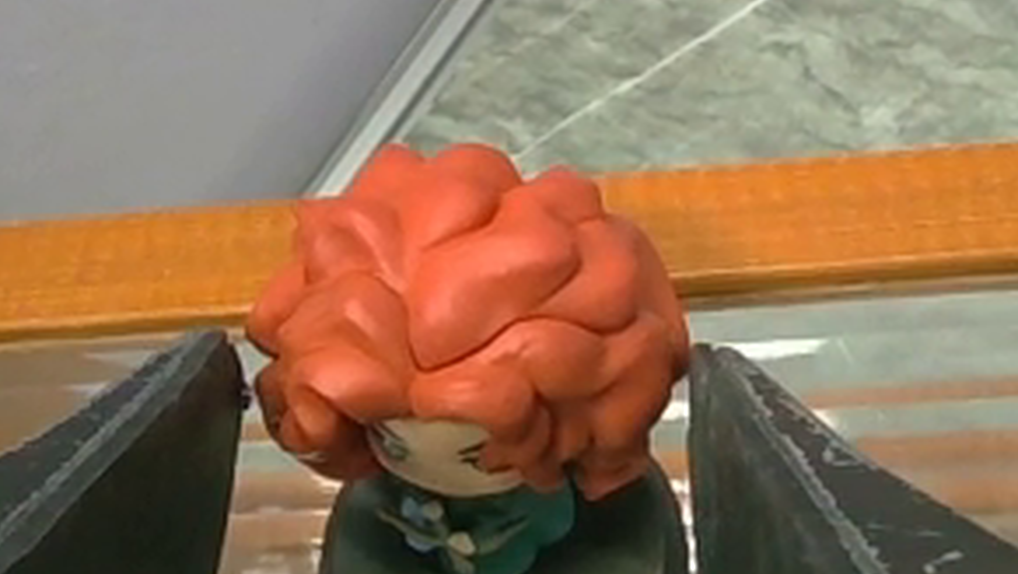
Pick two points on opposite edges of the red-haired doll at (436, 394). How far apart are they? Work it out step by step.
Physical size: about 4.4 cm
Opposite edges: (263, 408), (681, 376)
Size in pixels = sqrt((681 - 263)^2 + (408 - 376)^2) = 419 px
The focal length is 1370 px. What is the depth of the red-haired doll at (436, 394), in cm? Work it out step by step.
Distance from the camera = focal length * physical size / size in pixels = 1370 * 4.4 / 419 = 14.4 cm
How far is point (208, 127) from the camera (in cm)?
49.7
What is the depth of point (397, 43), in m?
0.591
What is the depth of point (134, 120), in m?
0.456
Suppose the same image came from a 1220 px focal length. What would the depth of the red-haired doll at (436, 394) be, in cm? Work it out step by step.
Distance from the camera = focal length * physical size / size in pixels = 1220 * 4.4 / 419 = 12.8 cm
